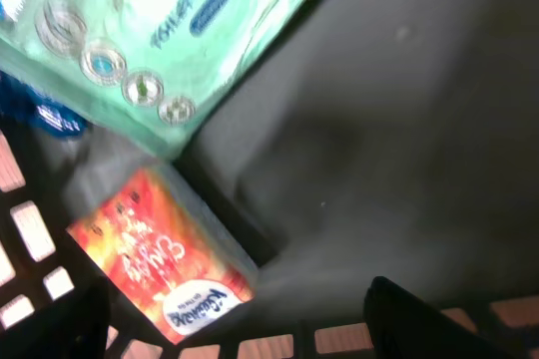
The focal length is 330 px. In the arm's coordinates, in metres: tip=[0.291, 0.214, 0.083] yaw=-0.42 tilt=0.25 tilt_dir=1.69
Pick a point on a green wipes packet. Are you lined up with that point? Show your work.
Green wipes packet: pixel (81, 45)
Where the gripper would land: (251, 215)
Error right in the picture ≈ -0.066 m
Error up in the picture ≈ 0.076 m
Picture right, in the arm's axes = (cos(yaw), sin(yaw)) = (cos(-0.42), sin(-0.42)) = (0.913, -0.408)
Picture up, in the arm's axes = (-sin(yaw), cos(yaw)) = (0.408, 0.913)
Move = error right × picture right + error up × picture up = -0.066 × (0.913, -0.408) + 0.076 × (0.408, 0.913) = (-0.029, 0.096) m
New position = tip + move = (0.291, 0.214) + (-0.029, 0.096) = (0.262, 0.310) m
Length of the move = √((-0.029)² + 0.096²) = 0.100 m
Lined up (within 0.02 m)? 0.100 ≥ 0.02, so no
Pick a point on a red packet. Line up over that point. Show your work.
Red packet: pixel (155, 238)
Where the gripper would land: (251, 215)
Error right in the picture ≈ -0.041 m
Error up in the picture ≈ -0.005 m
Picture right, in the arm's axes = (cos(yaw), sin(yaw)) = (cos(-0.42), sin(-0.42)) = (0.913, -0.408)
Picture up, in the arm's axes = (-sin(yaw), cos(yaw)) = (0.408, 0.913)
Move = error right × picture right + error up × picture up = -0.041 × (0.913, -0.408) + (-0.005) × (0.408, 0.913) = (-0.039, 0.012) m
New position = tip + move = (0.291, 0.214) + (-0.039, 0.012) = (0.252, 0.226) m
Length of the move = √((-0.039)² + 0.012²) = 0.041 m
Lined up before the move (within 0.02 m)? 0.041 ≥ 0.02, so no
